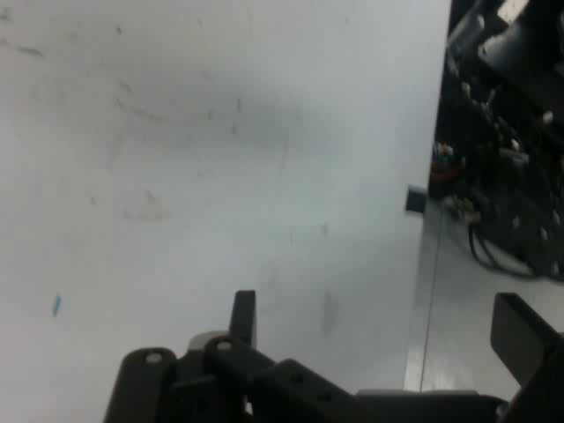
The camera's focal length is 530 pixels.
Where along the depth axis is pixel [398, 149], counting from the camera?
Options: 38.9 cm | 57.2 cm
38.9 cm
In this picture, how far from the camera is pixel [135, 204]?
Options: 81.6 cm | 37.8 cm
37.8 cm
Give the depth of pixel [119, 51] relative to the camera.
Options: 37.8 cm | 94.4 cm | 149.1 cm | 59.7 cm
37.8 cm
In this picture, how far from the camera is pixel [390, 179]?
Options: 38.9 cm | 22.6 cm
38.9 cm
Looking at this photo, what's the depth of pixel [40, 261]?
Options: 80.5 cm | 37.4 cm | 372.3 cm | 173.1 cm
37.4 cm
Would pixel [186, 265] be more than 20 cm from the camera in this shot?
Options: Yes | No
Yes
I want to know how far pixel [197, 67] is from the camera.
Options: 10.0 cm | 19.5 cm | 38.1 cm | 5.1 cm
38.1 cm
